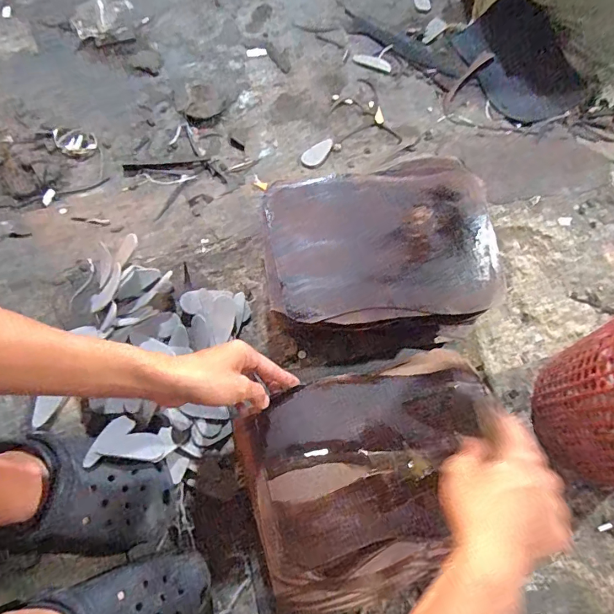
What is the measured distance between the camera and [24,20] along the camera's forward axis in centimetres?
76.3

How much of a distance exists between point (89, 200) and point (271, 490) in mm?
518

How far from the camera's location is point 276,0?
84.4 cm

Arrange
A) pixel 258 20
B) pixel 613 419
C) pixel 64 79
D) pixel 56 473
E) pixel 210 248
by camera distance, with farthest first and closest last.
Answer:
pixel 258 20, pixel 64 79, pixel 210 248, pixel 56 473, pixel 613 419

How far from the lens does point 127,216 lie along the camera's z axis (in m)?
0.665

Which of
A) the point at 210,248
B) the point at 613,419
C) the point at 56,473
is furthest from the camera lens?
the point at 210,248

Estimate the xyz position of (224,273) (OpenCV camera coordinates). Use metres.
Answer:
(-0.118, -0.048, 0.626)

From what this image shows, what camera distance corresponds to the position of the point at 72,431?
536 millimetres

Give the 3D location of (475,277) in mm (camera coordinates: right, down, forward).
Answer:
(201, -35, 524)

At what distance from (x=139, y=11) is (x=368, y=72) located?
42.2 centimetres

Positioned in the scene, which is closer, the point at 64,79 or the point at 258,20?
the point at 64,79

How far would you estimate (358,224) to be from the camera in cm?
52.9

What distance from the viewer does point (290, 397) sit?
49.8 cm

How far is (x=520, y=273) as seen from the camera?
664mm

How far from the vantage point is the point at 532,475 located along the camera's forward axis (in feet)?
1.090

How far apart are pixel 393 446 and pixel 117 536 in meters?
0.319

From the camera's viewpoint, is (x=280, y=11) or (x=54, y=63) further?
(x=280, y=11)

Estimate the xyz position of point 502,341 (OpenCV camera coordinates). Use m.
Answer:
(0.283, 0.050, 0.635)

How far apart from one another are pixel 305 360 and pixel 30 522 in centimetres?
35.0

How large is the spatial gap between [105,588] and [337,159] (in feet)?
2.199

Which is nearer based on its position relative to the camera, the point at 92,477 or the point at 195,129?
the point at 92,477

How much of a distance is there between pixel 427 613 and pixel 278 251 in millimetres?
373

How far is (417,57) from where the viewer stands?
2.757 feet
